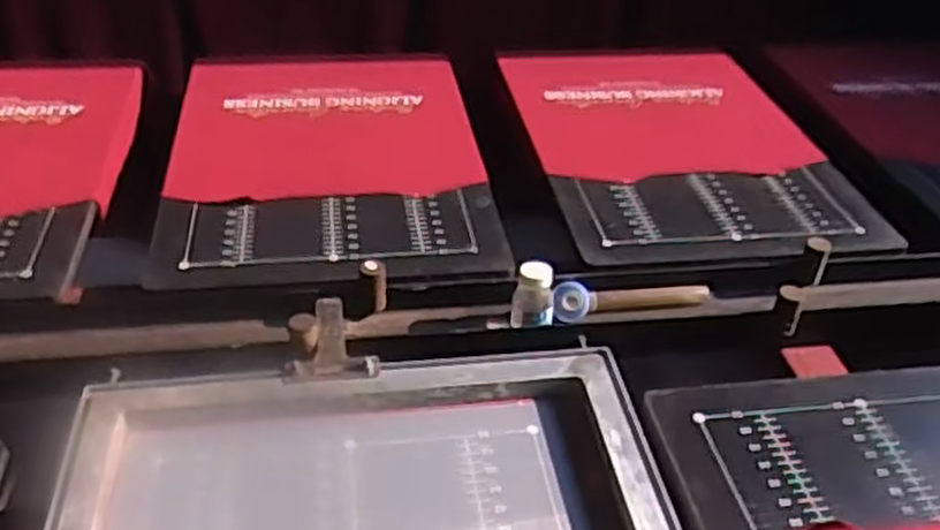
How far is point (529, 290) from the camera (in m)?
0.853
